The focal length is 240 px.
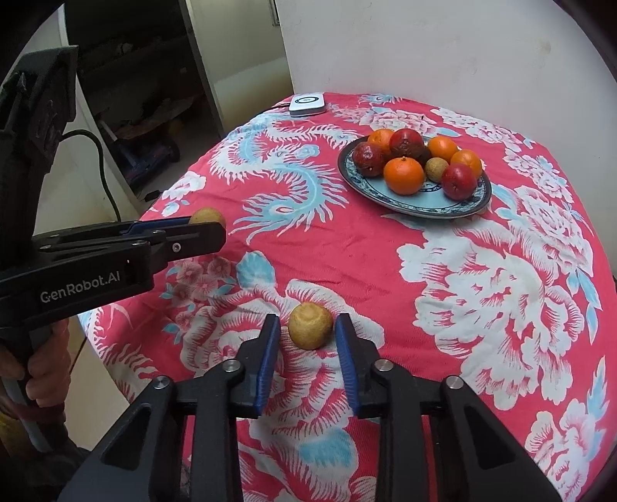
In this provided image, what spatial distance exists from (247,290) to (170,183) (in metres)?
1.568

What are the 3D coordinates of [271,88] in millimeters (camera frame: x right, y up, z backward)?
(-278, 1256, -1399)

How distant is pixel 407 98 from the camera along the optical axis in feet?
1.128

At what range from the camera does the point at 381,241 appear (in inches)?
6.30

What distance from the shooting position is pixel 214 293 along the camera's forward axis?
0.153 m

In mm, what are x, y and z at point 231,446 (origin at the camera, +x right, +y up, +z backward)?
(-20, -48, -45)

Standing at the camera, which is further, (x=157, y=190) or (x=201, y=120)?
(x=201, y=120)

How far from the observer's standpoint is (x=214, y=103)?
1.154 m

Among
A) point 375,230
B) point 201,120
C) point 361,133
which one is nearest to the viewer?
point 375,230

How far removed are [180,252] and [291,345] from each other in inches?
3.05

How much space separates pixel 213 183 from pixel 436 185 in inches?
9.14

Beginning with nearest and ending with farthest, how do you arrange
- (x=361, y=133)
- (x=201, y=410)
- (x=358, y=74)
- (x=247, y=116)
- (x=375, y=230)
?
(x=201, y=410)
(x=375, y=230)
(x=361, y=133)
(x=358, y=74)
(x=247, y=116)

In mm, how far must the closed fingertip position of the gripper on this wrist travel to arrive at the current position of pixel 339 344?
28

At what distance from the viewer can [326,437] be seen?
0.300 feet

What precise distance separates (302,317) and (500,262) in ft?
0.485

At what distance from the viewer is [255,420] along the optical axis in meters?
0.100

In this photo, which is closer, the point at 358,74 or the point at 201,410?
the point at 201,410

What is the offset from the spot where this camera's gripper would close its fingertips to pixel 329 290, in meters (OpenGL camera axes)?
(0.011, 0.018, -0.014)

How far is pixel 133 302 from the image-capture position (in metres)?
0.157

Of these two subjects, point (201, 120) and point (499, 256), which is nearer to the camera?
point (499, 256)

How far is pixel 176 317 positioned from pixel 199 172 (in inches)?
8.17

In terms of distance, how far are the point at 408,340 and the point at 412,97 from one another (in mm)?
437

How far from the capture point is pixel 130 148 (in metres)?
1.521

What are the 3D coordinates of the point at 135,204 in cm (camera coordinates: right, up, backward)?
(-85.7, 27.1, -92.0)

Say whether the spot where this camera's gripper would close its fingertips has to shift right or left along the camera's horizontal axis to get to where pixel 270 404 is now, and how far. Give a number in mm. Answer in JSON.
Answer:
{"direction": "left", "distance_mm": 21}

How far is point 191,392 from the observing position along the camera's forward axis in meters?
0.067

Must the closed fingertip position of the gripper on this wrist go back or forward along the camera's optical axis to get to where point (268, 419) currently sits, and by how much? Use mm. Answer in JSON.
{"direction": "back", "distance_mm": 30}
